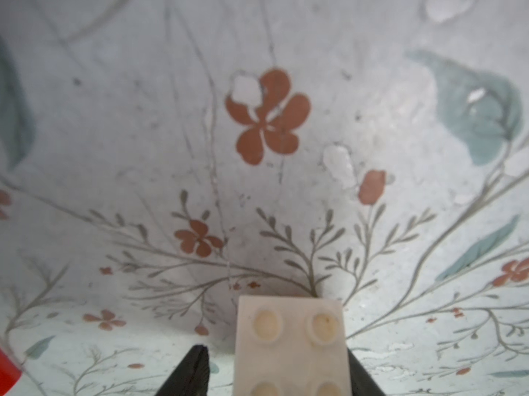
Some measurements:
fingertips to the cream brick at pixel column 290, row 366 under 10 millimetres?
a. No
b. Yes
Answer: a.
